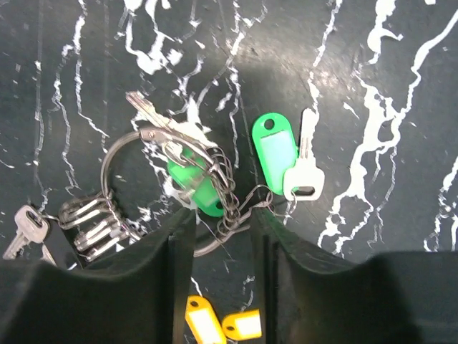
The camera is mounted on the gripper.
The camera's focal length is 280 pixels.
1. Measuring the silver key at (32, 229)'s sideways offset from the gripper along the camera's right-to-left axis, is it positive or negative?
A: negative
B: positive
B: positive
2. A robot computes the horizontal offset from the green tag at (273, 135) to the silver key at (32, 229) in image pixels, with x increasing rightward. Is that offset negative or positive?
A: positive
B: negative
B: negative
